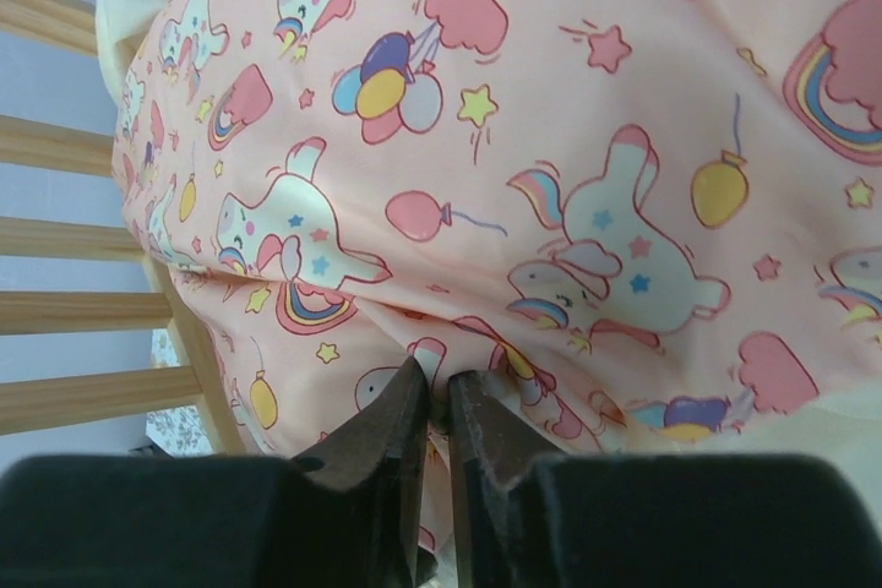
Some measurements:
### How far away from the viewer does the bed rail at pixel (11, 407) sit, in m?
The bed rail at pixel (11, 407) sits about 0.295m away.

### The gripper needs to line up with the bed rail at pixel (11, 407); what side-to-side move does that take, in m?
0.241m to the left.

